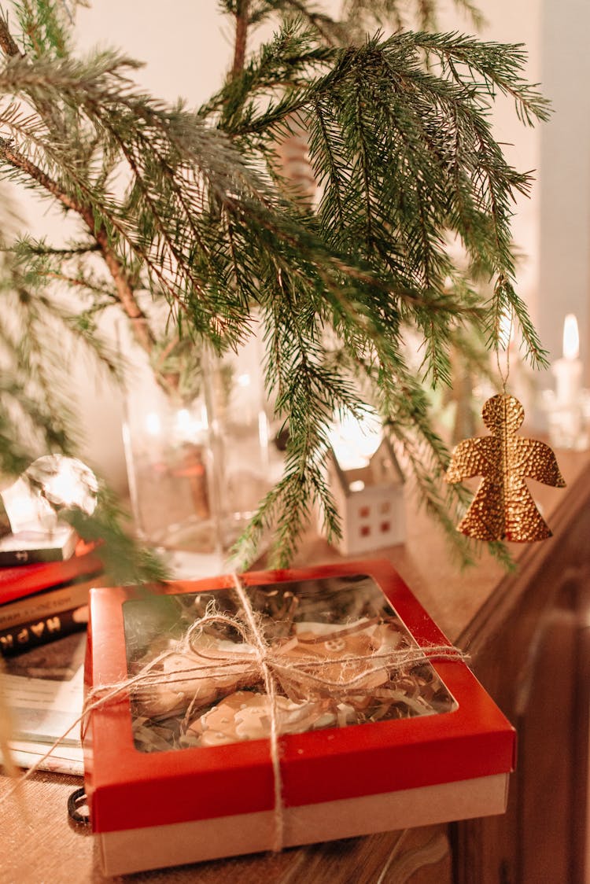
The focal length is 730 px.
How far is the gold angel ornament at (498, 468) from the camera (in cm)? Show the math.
Edges: (505, 394), (505, 541)
Real size ≈ 11.9 cm
Apparent size = 541 - 394 = 147 px
Distance from the camera = focal length * real size / apparent size = 730 * 11.9 / 147 = 59.1 cm
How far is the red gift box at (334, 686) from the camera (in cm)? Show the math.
Edges: (85, 786), (508, 721)
Real size ≈ 24.1 cm
Apparent size = sqrt((508 - 85)^2 + (786 - 721)^2) = 428 px
Distance from the camera = focal length * real size / apparent size = 730 * 24.1 / 428 = 41.1 cm
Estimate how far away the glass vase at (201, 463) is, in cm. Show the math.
Edges: (204, 347), (204, 576)
Real size ≈ 27.1 cm
Apparent size = 576 - 347 = 229 px
Distance from the camera = focal length * real size / apparent size = 730 * 27.1 / 229 = 86.4 cm
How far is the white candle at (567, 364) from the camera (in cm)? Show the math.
Edges: (568, 314), (568, 404)
Real size ≈ 14.8 cm
Apparent size = 404 - 314 = 90 px
Distance from the camera = focal length * real size / apparent size = 730 * 14.8 / 90 = 120.0 cm
